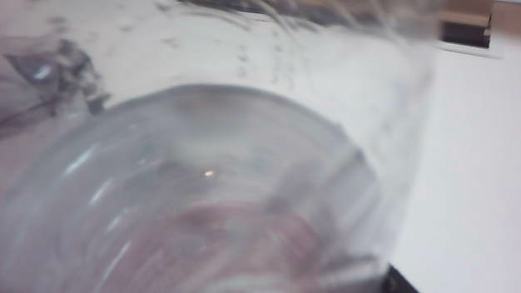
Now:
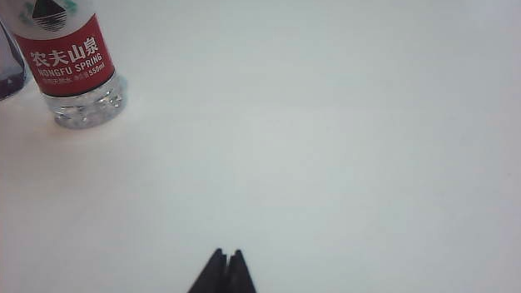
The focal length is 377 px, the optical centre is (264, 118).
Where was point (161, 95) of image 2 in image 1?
out of view
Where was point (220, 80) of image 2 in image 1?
out of view
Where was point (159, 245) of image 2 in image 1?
out of view
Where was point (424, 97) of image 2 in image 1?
out of view
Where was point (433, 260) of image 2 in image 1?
out of view
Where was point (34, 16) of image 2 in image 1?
out of view
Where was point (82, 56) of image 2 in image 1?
out of view
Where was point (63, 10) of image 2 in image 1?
out of view
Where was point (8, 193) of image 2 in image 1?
out of view
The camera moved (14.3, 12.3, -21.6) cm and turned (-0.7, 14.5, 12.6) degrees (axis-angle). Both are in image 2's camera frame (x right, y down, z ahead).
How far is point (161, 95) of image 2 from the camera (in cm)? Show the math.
In image 1: out of view, so can't triangulate
Depth by eye ≈ 36.5 cm
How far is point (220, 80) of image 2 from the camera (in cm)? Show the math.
In image 1: out of view, so can't triangulate
Depth by eye ≈ 37.9 cm
